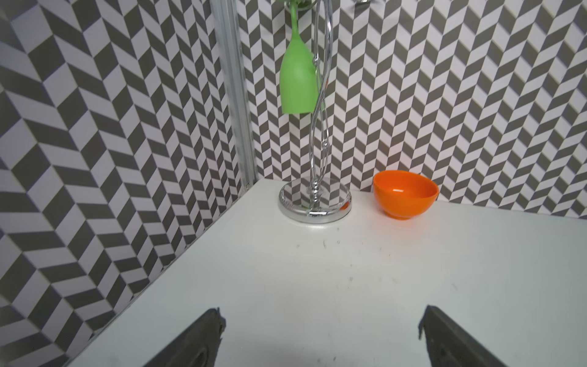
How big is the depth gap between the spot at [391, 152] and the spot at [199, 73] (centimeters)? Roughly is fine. 8
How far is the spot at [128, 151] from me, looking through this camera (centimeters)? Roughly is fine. 26
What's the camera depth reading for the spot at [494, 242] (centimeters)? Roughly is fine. 36
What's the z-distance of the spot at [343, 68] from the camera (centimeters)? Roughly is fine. 40
